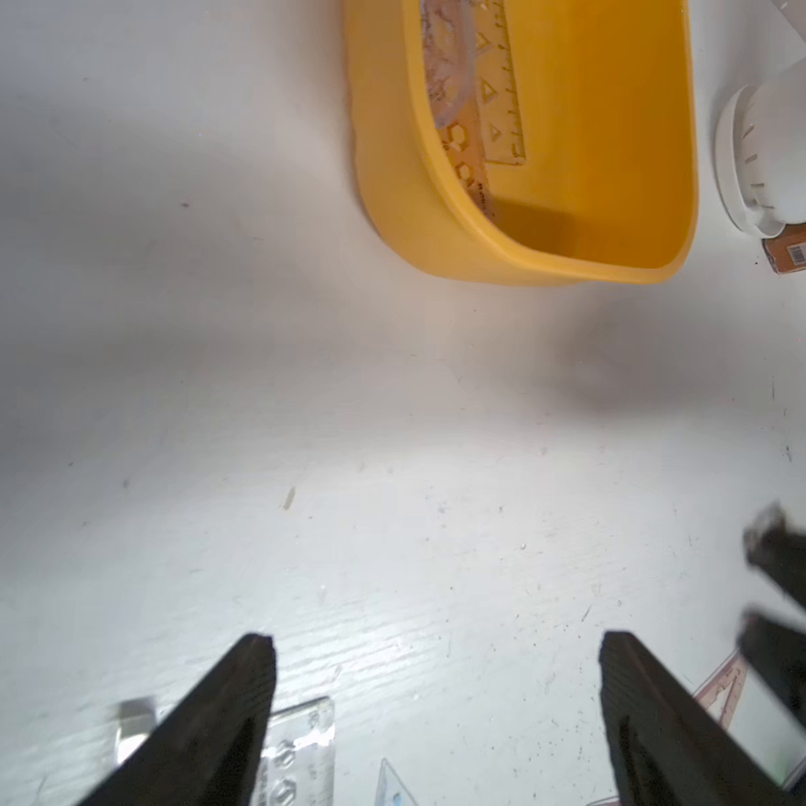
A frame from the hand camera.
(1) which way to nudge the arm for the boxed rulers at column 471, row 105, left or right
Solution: right
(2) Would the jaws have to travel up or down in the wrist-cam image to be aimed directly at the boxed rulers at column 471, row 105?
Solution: up
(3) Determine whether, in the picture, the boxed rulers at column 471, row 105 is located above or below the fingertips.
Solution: above
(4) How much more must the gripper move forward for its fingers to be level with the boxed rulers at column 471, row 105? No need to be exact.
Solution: roughly 19 cm
